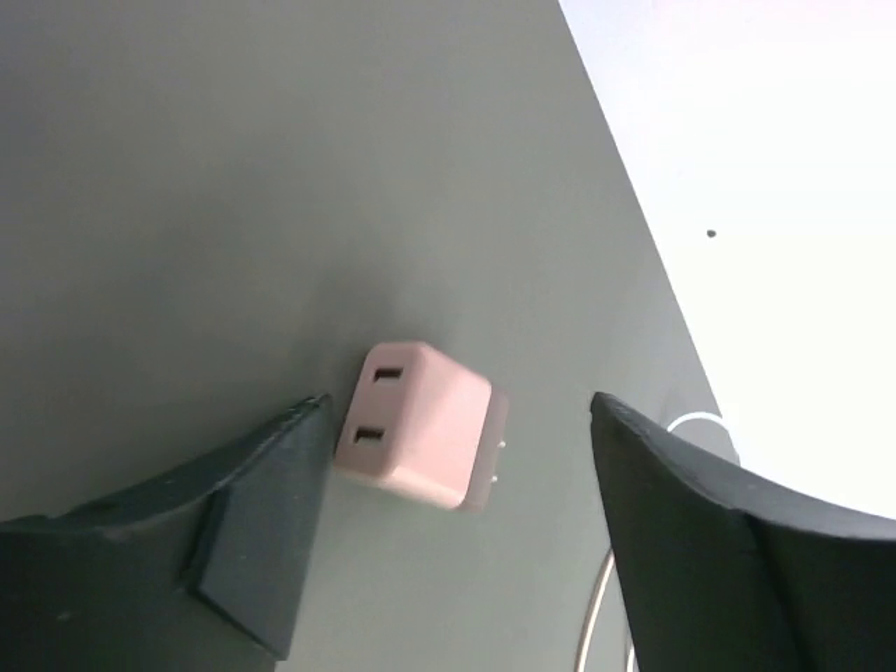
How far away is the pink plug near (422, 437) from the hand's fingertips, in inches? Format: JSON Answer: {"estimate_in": 0.5}
